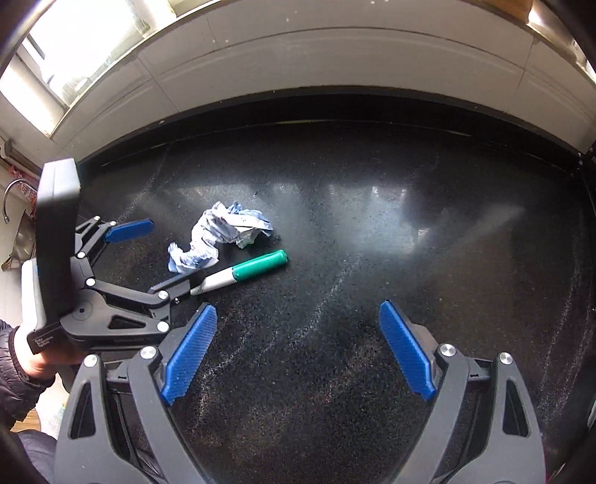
**Question:** Please estimate how far the point at (455, 285) lies from the point at (161, 121).
a: 41.8 cm
b: 23.8 cm
**Answer:** a

**Question:** please estimate depth for the point at (161, 121)
a: 26.4 cm
b: 48.3 cm
**Answer:** a

**Question:** The point at (478, 241) is how far from the camera?
a: 16.2 cm
b: 9.3 cm
**Answer:** a

**Question:** Say which is nearer to the lens: the point at (455, 285) or the point at (438, 152).
a: the point at (455, 285)
b: the point at (438, 152)
**Answer:** a

